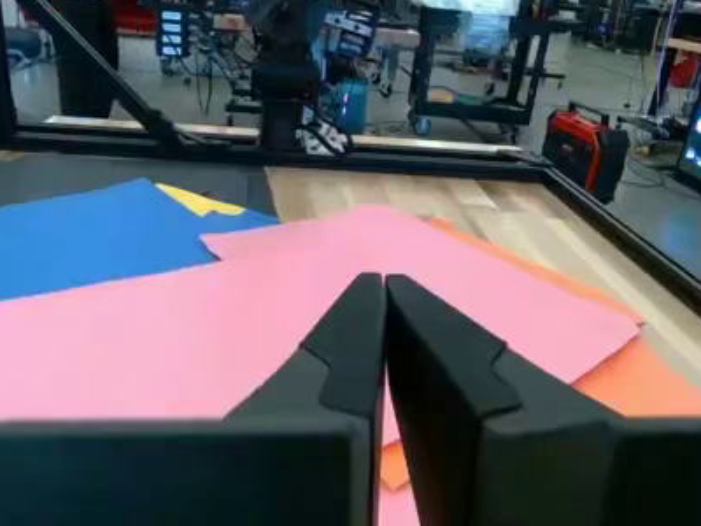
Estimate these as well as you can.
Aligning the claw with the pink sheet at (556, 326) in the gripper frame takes 16.4 centimeters right and 18.5 centimeters down.
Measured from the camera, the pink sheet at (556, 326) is 44.2 centimeters away.
